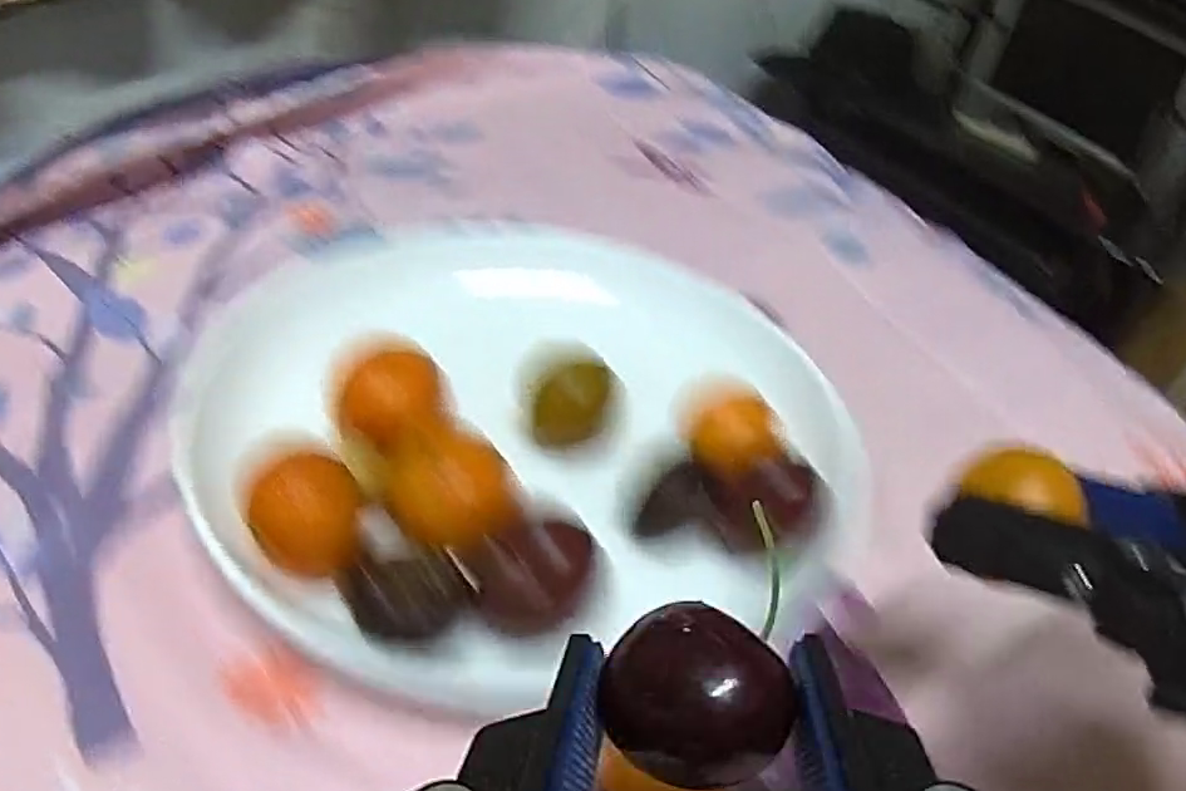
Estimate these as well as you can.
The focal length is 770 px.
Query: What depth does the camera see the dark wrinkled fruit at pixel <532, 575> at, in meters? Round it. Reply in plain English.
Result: That's 0.21 meters.
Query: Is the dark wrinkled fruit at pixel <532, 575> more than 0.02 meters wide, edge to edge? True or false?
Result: True.
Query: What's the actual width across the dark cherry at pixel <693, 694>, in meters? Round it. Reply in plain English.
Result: The dark cherry at pixel <693, 694>: about 0.03 meters.
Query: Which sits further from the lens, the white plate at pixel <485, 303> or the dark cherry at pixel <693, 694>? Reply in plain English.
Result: The white plate is deeper.
